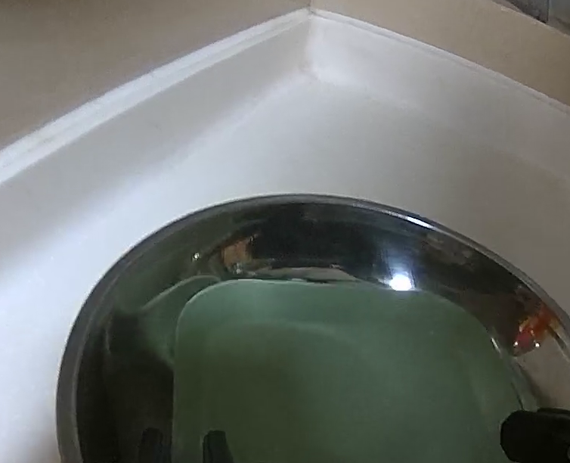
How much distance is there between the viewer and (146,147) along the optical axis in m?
0.325

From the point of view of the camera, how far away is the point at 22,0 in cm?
21.3

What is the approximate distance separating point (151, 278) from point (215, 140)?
0.198m

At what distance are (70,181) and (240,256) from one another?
0.338 feet

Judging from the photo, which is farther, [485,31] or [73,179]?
[485,31]

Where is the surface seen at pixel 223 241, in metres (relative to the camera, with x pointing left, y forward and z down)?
(0.025, 0.233, 0.004)

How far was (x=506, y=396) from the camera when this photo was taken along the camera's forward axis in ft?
0.651

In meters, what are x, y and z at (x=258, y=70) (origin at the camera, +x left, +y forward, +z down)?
(0.018, 0.425, -0.123)

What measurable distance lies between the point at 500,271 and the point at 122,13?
0.225 metres

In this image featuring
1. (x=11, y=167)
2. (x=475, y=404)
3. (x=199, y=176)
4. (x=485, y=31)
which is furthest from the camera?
(x=485, y=31)

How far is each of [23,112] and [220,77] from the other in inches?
6.43

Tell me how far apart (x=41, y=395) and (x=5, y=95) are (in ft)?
0.435

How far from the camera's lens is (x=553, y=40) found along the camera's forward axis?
1.371ft

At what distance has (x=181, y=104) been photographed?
1.130ft

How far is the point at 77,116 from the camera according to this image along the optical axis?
274mm

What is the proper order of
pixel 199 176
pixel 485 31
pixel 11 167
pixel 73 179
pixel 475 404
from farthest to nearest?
pixel 485 31
pixel 199 176
pixel 73 179
pixel 11 167
pixel 475 404

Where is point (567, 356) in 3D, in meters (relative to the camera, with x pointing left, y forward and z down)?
(-0.116, 0.205, 0.046)

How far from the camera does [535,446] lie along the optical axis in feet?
0.558

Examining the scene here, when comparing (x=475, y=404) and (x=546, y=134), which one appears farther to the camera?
(x=546, y=134)

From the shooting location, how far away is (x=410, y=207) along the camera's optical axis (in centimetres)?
36.6

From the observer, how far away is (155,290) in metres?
0.205

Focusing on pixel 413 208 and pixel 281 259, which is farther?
pixel 413 208

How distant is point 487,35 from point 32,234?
387 mm
